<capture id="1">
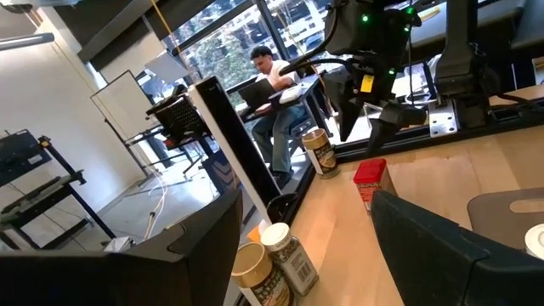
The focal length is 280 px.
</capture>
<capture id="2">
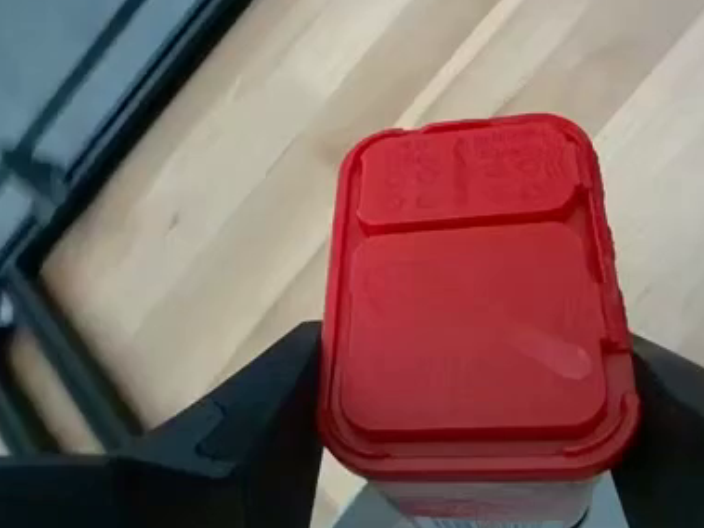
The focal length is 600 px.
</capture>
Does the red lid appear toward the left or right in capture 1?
right
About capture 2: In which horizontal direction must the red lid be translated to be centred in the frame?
left
